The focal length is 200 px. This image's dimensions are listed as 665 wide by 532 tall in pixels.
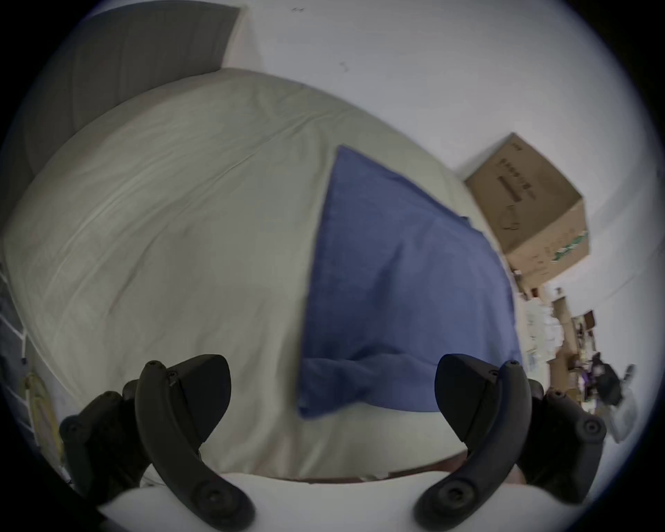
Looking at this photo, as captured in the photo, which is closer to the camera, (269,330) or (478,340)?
(269,330)

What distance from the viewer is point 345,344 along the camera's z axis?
16.8 centimetres

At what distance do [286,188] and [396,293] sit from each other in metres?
0.185

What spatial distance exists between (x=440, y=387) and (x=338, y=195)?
0.824 feet

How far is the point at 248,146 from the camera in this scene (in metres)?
0.238

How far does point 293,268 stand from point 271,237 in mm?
39

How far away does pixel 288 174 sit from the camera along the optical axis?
0.794 feet

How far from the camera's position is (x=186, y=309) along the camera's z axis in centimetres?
12.3

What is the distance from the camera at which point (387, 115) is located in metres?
0.775

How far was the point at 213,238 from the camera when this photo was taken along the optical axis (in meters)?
0.159

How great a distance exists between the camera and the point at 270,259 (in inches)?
6.93

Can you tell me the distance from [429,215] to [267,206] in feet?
1.020

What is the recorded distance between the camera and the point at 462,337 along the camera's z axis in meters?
0.241

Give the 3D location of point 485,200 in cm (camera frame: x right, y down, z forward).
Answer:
(82.9, -36.0, 82.4)

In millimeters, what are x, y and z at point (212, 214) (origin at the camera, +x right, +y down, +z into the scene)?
(-119, -52, 168)

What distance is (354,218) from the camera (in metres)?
0.255

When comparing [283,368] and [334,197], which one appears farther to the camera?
[334,197]

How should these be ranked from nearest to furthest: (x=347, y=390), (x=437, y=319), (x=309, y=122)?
(x=347, y=390)
(x=437, y=319)
(x=309, y=122)

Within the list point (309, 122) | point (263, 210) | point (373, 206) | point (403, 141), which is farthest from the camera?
point (403, 141)

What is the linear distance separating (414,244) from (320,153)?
219 millimetres

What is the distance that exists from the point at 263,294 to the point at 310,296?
0.042m

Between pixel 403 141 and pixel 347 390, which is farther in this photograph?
pixel 403 141

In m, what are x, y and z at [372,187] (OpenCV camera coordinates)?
(0.068, -0.136, 0.318)
